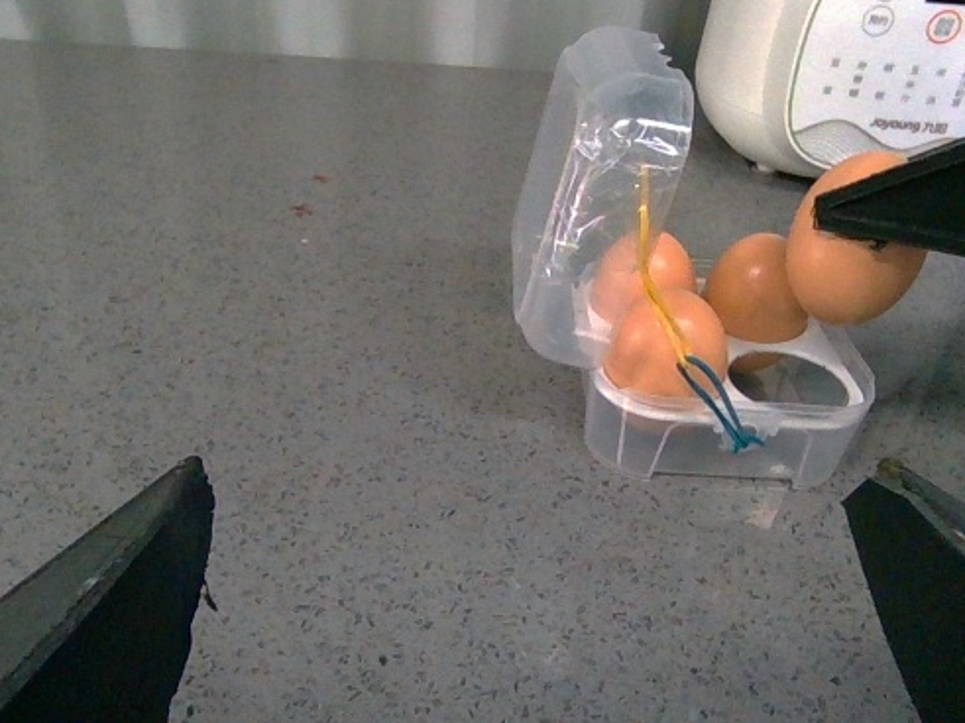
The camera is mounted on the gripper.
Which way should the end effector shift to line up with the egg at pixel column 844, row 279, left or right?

right

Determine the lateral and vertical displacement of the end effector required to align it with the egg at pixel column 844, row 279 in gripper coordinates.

right by 11.1 centimeters / down by 4.1 centimeters

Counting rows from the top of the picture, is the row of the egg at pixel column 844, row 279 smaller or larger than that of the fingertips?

smaller

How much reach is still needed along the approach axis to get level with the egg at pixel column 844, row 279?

approx. 13.9 centimeters

